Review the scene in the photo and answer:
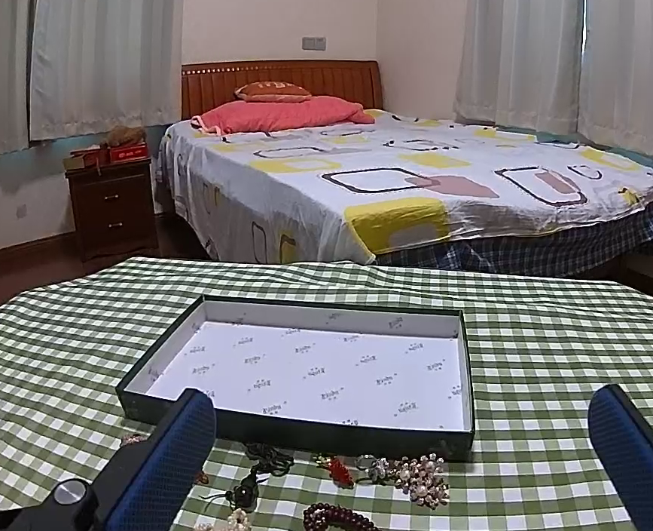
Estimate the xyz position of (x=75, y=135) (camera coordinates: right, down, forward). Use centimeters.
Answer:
(-141.2, -70.0, 221.8)

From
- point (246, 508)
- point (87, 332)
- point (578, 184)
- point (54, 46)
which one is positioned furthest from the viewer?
point (54, 46)

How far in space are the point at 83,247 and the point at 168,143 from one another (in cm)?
70.7

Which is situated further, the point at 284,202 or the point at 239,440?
the point at 284,202

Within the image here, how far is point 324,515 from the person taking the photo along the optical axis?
302 mm

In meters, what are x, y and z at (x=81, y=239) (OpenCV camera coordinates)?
(-1.290, -0.132, 2.174)

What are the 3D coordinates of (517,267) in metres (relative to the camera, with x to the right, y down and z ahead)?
(0.442, 0.004, 1.014)

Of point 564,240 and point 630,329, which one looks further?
point 564,240

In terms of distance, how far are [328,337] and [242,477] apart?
0.23 m

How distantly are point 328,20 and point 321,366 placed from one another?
2897mm

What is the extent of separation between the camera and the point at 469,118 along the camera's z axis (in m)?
2.26

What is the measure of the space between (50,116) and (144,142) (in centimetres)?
58.7

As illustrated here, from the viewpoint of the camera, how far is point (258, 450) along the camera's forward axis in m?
0.37

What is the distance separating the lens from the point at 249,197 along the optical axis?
47.07 inches

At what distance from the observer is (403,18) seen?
8.827ft

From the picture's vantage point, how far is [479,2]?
1975 millimetres

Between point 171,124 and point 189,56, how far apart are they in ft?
1.46

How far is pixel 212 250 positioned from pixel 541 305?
132.0 cm

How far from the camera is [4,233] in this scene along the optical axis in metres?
2.24

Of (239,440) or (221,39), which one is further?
(221,39)

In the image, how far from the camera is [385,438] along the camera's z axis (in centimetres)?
34.8

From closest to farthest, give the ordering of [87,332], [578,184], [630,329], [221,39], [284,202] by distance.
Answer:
[630,329], [87,332], [284,202], [578,184], [221,39]

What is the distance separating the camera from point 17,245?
229.7cm
